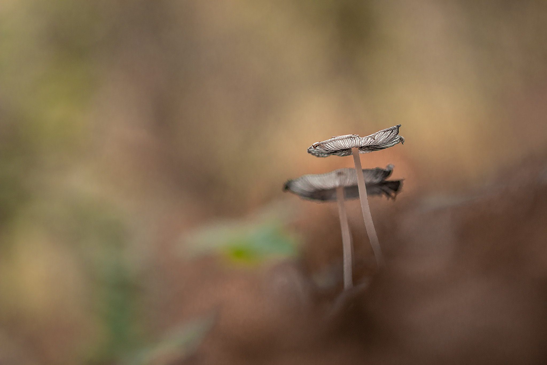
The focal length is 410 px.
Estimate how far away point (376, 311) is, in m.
0.068
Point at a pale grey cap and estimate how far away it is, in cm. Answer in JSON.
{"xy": [346, 181], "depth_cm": 10.7}
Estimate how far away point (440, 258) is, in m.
0.068
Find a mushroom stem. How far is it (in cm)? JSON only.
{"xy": [366, 209], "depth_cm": 9.8}
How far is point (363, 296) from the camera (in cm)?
6.9
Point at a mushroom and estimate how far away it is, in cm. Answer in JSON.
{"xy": [355, 149], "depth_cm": 10.2}
